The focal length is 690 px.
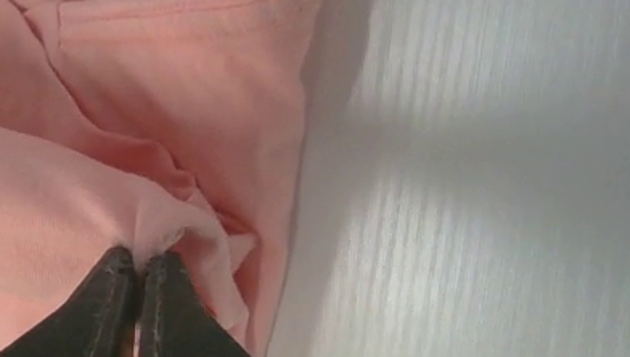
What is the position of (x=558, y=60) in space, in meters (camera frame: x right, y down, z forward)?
(0.048, -0.024, 0.155)

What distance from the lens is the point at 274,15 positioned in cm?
16.8

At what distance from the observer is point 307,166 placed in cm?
18.9

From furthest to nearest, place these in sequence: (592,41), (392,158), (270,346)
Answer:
(270,346), (392,158), (592,41)

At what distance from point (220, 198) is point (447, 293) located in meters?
0.063

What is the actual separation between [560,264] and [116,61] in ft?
0.412

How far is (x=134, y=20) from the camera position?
7.35 inches

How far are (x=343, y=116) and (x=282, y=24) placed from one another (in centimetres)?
2.8

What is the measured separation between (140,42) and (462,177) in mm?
92

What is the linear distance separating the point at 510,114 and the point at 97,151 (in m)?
0.113

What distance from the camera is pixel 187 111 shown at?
7.45 inches

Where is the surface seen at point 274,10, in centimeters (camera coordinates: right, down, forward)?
(-1.0, -4.0, 16.7)

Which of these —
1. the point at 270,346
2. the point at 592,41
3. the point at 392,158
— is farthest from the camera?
the point at 270,346

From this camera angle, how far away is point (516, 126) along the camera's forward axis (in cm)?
16.2

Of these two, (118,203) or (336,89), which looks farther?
(336,89)

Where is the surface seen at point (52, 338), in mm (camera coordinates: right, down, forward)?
(-35, 22, 88)

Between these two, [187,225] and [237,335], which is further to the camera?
[237,335]

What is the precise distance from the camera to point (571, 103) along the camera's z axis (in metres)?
0.156

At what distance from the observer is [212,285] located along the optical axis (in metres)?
0.165

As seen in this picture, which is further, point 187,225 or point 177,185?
point 177,185

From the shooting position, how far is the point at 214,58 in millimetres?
180

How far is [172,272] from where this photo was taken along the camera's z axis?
12.2 cm

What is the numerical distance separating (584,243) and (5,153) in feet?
0.456
